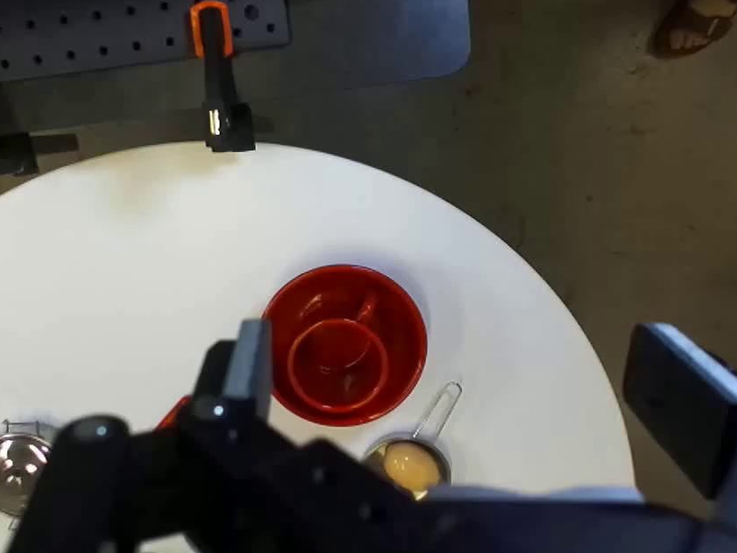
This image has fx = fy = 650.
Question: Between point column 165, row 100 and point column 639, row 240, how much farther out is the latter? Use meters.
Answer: ~0.97 m.

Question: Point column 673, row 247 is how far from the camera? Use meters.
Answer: ~1.49 m.

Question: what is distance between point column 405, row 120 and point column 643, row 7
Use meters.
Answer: ~0.52 m.

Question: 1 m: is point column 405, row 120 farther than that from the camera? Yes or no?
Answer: Yes.

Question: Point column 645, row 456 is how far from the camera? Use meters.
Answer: ~1.53 m.

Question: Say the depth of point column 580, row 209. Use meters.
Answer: ~1.46 m.

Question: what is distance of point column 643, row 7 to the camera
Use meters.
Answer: ~1.36 m.

